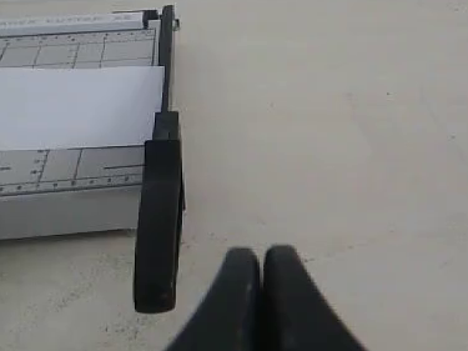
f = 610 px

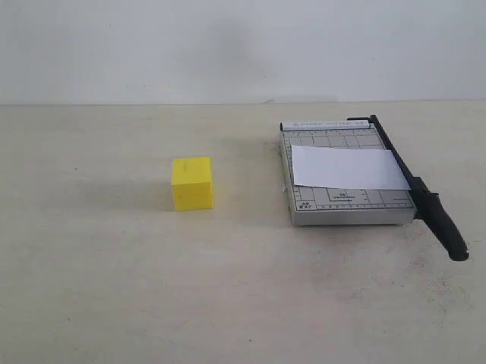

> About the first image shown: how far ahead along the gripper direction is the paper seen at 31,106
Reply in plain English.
Along the gripper's pointing direction, the paper seen at 31,106 lies ahead of the fingertips by 12.0 in.
